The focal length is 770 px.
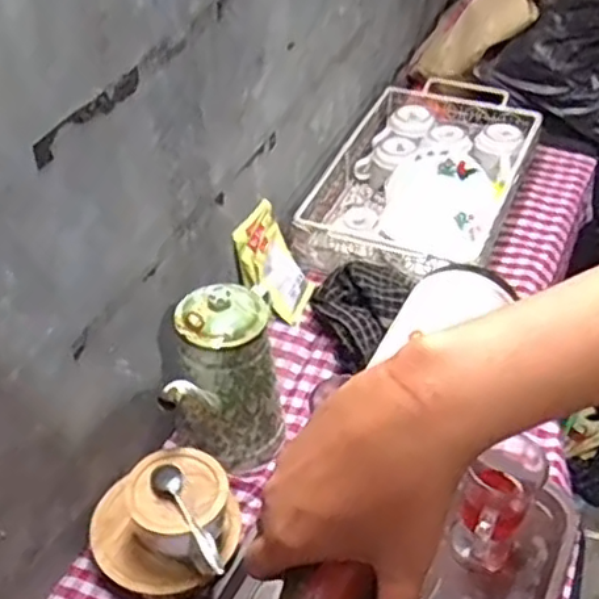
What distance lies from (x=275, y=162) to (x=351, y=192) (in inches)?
9.65

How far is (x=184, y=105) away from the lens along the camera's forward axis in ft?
2.56

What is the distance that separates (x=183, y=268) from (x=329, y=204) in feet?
1.38

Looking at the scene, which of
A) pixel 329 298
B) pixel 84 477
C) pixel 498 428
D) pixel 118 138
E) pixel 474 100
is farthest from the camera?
pixel 474 100

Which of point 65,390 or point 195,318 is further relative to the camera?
point 195,318

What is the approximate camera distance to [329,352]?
1.00m

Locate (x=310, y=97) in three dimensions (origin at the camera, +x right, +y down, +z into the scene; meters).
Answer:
(0.014, -0.277, 1.109)

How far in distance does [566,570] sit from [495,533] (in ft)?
0.36

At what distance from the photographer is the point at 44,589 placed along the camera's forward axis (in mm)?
754

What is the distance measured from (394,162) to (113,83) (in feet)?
2.09

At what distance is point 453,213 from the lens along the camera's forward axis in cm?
111.6

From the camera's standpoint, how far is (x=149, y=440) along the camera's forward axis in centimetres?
85.2

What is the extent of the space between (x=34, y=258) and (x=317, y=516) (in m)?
0.39

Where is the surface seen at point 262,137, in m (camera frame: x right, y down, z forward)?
(-0.048, -0.199, 0.983)

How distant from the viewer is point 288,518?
0.33m

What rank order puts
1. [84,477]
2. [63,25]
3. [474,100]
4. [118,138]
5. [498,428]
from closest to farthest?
1. [498,428]
2. [63,25]
3. [118,138]
4. [84,477]
5. [474,100]

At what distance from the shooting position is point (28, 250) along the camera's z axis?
60.3 centimetres

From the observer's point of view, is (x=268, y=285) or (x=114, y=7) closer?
(x=114, y=7)

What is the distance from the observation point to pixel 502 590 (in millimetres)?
770

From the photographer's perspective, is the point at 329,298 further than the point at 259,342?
Yes

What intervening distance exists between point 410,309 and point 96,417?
1.327 ft

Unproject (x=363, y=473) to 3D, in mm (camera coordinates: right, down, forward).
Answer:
(27, 73, 318)

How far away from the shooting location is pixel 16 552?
0.70 metres
